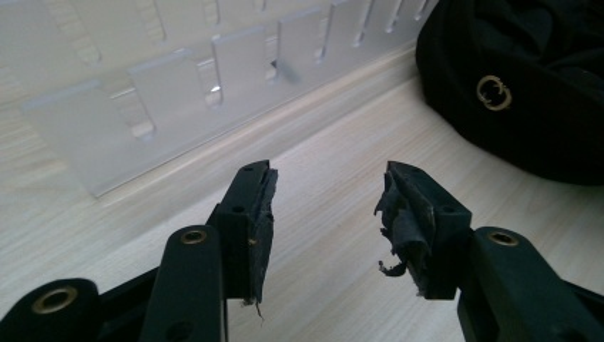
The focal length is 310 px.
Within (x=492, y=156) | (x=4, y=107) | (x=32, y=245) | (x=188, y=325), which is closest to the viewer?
(x=188, y=325)

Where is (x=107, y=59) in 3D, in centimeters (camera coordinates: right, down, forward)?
(-11.2, -6.4, 17.6)

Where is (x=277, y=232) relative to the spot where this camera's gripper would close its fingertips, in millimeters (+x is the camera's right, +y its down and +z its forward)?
(-23, 26, 52)

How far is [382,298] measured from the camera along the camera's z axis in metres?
0.15

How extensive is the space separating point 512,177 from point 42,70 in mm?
293

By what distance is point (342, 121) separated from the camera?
218mm

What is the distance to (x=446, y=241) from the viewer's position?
0.07 metres

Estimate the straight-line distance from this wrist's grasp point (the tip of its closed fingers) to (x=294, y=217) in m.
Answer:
0.06

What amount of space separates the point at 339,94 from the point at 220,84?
10.2cm

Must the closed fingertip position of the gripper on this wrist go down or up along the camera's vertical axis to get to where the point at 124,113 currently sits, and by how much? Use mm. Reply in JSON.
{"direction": "up", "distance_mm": 33}

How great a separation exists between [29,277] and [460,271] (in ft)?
0.57

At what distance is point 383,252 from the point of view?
0.553ft

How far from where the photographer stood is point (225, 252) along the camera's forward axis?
0.247ft

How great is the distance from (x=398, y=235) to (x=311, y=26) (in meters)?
0.13

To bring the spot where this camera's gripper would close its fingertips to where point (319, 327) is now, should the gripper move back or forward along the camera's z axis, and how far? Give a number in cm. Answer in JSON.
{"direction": "forward", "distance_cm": 3.0}

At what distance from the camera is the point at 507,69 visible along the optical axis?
192 millimetres

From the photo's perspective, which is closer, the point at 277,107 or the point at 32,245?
the point at 32,245

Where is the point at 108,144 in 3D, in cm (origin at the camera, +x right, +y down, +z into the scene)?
(-8.8, -1.2, 14.0)

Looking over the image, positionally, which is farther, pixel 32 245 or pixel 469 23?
pixel 469 23

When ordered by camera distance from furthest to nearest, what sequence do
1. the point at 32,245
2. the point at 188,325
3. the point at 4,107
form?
the point at 4,107
the point at 32,245
the point at 188,325

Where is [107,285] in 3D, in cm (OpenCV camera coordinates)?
(-8.9, 5.2, 13.9)

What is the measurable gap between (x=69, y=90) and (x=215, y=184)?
0.269ft

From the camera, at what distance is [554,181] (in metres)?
0.22

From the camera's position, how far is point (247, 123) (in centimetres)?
20.2

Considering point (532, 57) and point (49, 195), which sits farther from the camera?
point (532, 57)

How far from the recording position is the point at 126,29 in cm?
17.1

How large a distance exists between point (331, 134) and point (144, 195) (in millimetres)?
119
